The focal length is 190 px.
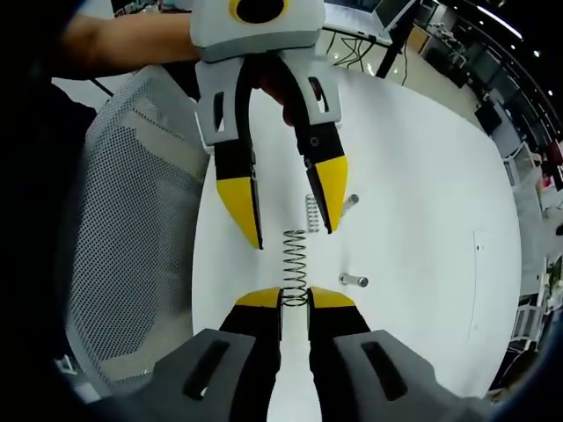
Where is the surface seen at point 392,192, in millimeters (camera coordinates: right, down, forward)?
(175, -30, 278)

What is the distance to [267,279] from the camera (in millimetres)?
223

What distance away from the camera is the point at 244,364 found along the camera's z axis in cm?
4.2

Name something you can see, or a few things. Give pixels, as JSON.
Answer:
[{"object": "spring", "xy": [295, 255]}]

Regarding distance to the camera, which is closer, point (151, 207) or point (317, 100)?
point (317, 100)

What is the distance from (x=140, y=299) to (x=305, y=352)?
22.6 centimetres

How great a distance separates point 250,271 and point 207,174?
0.154m

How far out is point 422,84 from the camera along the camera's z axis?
74.15 inches

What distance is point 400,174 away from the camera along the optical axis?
0.955ft

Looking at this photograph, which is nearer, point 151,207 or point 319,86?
point 319,86

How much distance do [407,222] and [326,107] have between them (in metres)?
0.251

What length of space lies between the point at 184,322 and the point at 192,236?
0.139 meters

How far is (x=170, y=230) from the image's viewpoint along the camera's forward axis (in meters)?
0.227

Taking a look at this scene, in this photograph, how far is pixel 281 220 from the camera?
247 mm

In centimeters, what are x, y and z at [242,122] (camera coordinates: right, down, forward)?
(-2.7, -5.2, 10.1)

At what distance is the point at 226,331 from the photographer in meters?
0.062

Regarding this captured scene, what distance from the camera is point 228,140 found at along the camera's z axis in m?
0.099

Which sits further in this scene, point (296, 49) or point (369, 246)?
point (369, 246)
